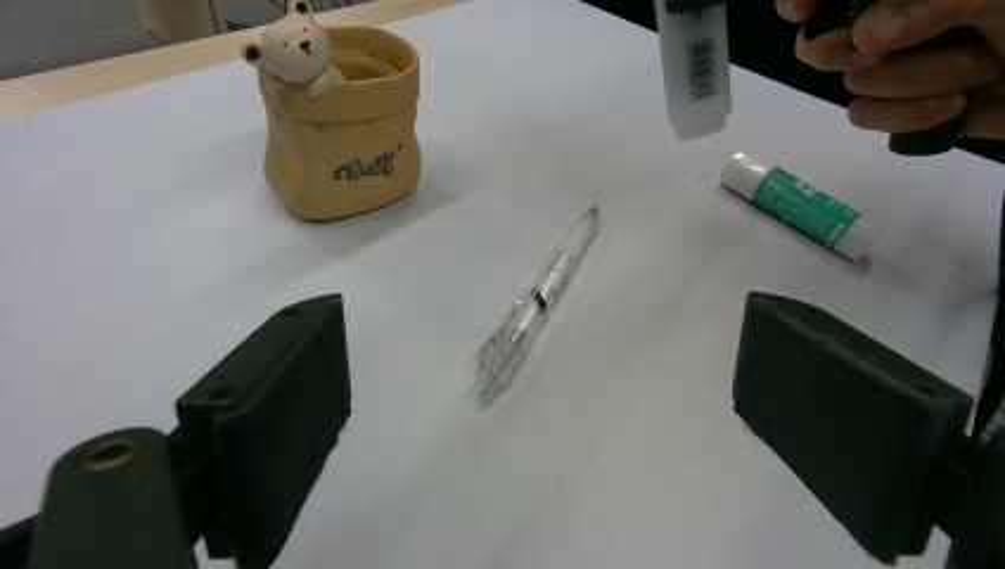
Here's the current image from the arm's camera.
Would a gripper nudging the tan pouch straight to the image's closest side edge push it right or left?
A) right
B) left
B) left
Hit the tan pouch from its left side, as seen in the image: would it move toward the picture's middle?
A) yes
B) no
A) yes
